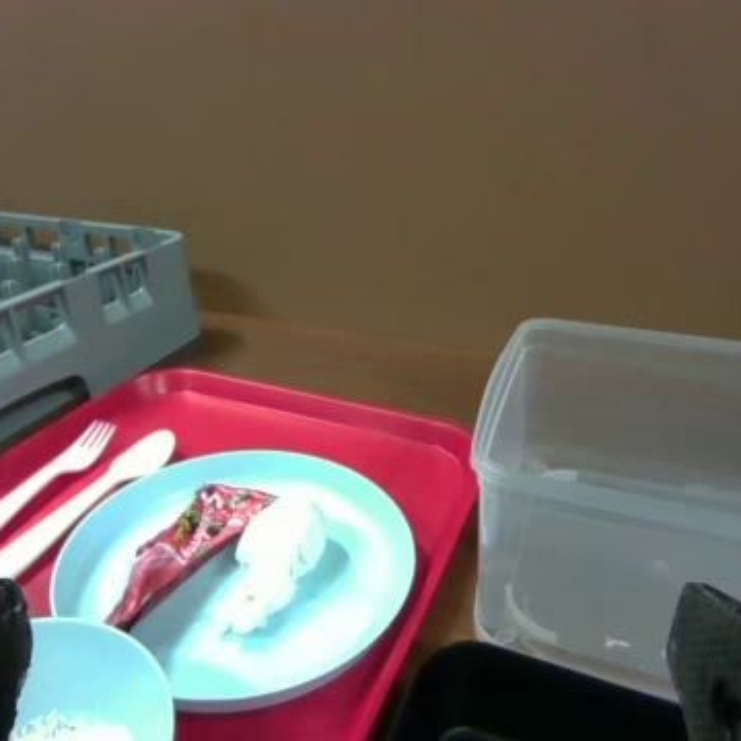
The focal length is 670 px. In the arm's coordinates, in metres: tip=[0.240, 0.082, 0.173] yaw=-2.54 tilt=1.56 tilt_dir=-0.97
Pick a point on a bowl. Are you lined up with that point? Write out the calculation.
Bowl: pixel (97, 682)
Where the gripper would land if lowered straight down: below the picture
Error right in the picture: about -0.104 m
Error up in the picture: about 0.120 m
Picture right, in the arm's axes = (cos(yaw), sin(yaw)) = (cos(-2.54), sin(-2.54)) = (-0.824, -0.566)
Picture up, in the arm's axes = (-sin(yaw), cos(yaw)) = (0.566, -0.824)
Move = error right * picture right + error up * picture up = -0.104 * (-0.824, -0.566) + 0.120 * (0.566, -0.824) = (0.154, -0.040) m
Target = tip + move = (0.240, 0.082) + (0.154, -0.040) = (0.394, 0.042) m
Length of the move = sqrt(0.154^2 + (-0.040)^2) = 0.159 m
Lined up (within 0.02 m)? 0.159 >= 0.02, so no
